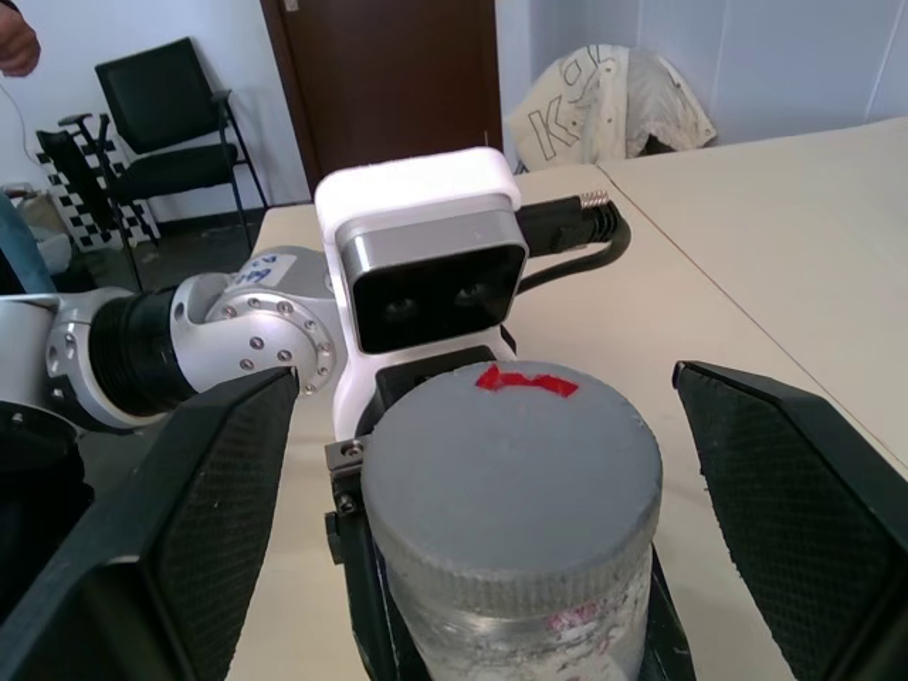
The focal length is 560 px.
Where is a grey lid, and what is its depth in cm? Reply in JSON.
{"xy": [512, 497], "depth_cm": 7.7}
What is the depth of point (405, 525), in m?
0.08
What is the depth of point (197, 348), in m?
0.22
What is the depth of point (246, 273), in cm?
22.8
